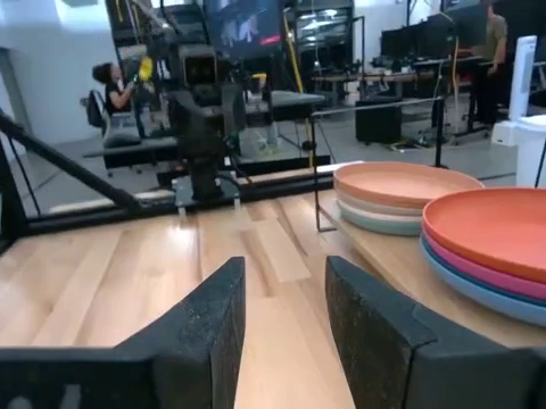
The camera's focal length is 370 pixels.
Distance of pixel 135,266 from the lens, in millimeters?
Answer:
Its depth is about 524 millimeters.
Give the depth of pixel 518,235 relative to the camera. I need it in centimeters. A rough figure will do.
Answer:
Close to 38 centimeters.
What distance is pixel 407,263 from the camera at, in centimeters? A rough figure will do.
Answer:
Roughly 38 centimeters from the viewpoint.
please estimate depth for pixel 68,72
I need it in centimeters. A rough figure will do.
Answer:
About 433 centimeters from the camera.
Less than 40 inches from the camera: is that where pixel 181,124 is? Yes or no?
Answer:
Yes
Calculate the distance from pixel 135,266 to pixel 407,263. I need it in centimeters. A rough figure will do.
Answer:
Looks like 37 centimeters.
